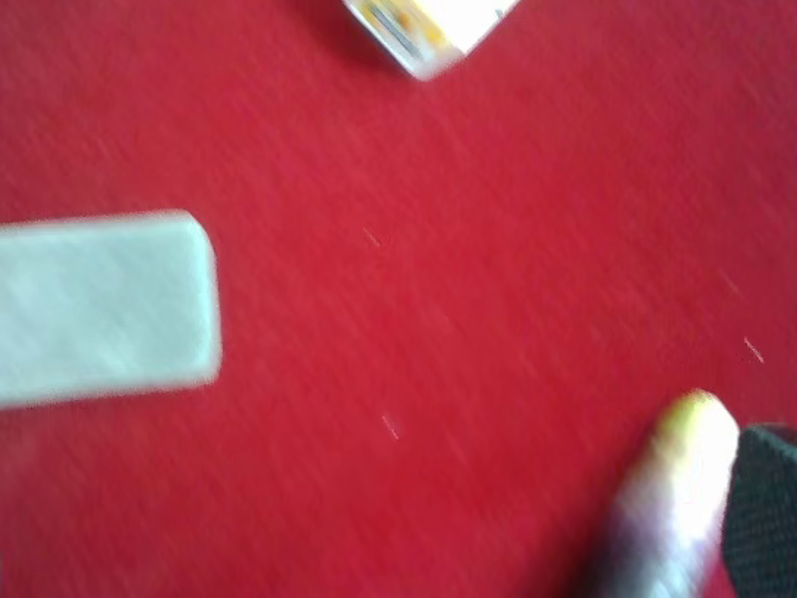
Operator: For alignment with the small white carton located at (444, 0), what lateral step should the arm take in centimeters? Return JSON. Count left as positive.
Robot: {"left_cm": -3.8}
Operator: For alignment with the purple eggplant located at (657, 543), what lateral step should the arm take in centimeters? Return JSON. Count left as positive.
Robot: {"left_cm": -12.0}
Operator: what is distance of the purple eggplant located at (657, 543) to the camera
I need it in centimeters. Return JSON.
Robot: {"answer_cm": 33.8}
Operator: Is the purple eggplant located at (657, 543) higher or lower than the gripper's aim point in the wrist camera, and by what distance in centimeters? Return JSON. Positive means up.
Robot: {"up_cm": -14.7}
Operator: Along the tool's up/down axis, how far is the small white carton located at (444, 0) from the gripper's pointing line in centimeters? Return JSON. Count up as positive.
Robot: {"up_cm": 4.2}
